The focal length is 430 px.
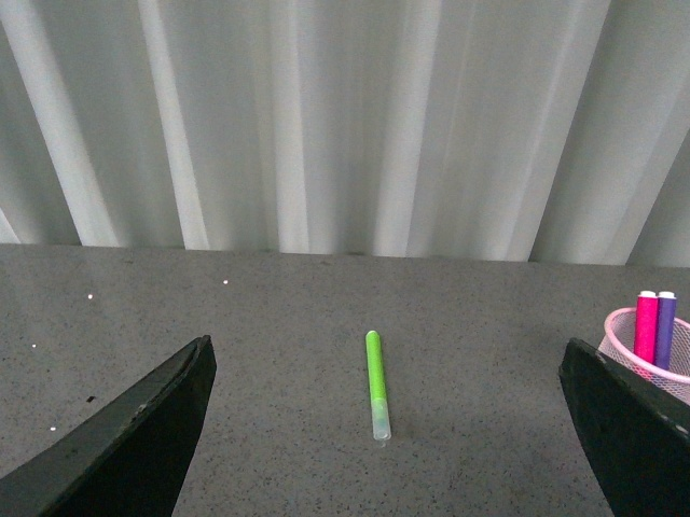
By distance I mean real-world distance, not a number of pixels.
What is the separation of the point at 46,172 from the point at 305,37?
1.422 ft

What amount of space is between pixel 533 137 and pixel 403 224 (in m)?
0.204

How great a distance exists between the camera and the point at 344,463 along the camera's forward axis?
1.197ft

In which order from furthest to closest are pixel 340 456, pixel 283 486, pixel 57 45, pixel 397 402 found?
pixel 57 45 > pixel 397 402 > pixel 340 456 > pixel 283 486

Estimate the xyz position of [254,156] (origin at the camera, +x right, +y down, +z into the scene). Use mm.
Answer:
(-128, -154, 612)

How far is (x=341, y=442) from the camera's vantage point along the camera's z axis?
38.2cm

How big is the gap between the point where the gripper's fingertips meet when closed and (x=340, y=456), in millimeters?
305

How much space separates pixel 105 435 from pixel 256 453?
33.4 centimetres

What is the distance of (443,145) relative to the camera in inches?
22.64

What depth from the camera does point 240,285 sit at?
583 mm

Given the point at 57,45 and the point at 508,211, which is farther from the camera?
the point at 508,211

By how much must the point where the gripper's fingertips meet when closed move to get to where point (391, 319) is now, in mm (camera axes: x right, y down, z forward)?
(49, 46, 432)

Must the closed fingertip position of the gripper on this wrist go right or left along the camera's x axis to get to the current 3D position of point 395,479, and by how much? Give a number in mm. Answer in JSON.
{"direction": "right", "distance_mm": 33}

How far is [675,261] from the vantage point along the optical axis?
0.680 m

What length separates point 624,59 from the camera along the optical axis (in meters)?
0.524

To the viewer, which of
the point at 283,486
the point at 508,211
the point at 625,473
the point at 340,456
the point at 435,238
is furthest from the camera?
the point at 435,238

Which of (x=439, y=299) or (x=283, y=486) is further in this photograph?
(x=439, y=299)

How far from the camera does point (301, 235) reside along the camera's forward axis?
0.640 metres

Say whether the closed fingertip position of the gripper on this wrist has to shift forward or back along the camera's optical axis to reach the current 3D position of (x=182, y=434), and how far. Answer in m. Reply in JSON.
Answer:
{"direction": "back", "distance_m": 0.018}

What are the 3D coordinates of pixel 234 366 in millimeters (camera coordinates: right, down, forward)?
(-117, 108, 455)

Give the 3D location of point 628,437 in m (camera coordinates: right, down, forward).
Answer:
(0.052, 0.032, 0.078)

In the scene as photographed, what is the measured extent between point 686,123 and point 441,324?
40.6 centimetres

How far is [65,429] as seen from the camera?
0.382m

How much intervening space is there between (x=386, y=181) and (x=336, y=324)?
0.217 m

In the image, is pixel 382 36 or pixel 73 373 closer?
pixel 73 373

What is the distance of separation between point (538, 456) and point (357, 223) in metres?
0.399

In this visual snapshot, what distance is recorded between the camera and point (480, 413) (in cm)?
41.7
